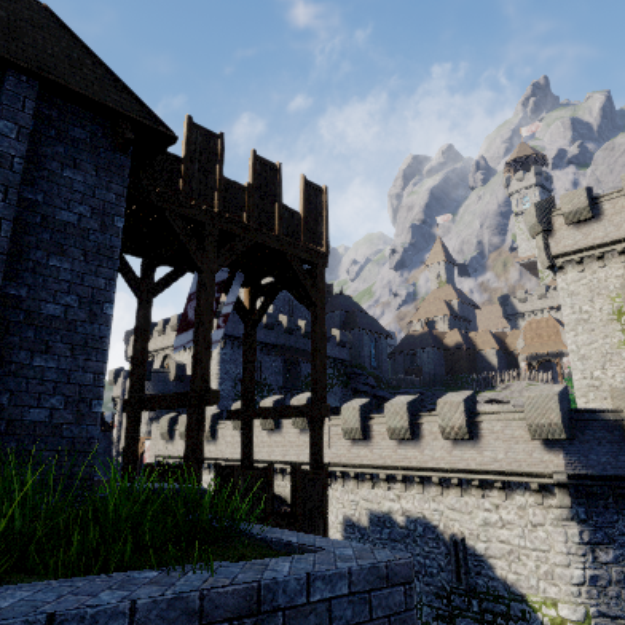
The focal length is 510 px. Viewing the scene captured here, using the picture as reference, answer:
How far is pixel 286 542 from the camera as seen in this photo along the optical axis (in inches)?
190

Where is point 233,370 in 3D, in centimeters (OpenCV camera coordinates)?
(-832, 588, 5160)

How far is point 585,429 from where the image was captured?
22.8m

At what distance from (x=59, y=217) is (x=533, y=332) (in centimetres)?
7201

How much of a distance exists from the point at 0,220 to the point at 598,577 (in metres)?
24.3

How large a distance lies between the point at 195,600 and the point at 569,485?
76.1 feet

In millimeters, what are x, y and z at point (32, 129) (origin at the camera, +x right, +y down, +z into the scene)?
(-4313, -2811, 7213)

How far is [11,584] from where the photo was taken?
2.78 meters

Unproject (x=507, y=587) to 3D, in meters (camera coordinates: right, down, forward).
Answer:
(7.95, 11.50, 23.30)

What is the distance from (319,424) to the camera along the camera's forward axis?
44.3 ft

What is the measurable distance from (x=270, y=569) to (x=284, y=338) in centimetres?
5387

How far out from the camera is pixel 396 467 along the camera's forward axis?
27362 mm

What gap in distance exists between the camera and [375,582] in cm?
400

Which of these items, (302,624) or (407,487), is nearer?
(302,624)

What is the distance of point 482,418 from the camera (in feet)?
81.3

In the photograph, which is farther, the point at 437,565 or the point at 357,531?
the point at 357,531

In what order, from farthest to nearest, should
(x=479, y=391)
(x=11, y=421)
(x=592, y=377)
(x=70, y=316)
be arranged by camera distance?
(x=479, y=391) > (x=592, y=377) > (x=70, y=316) > (x=11, y=421)

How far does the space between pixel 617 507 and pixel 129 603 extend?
24.3 meters

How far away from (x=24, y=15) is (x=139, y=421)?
9.28 metres

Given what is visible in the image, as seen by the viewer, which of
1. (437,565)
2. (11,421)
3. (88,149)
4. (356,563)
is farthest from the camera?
(437,565)

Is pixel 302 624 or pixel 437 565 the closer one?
pixel 302 624

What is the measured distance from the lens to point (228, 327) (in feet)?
170

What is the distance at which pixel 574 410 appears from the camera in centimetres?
2290
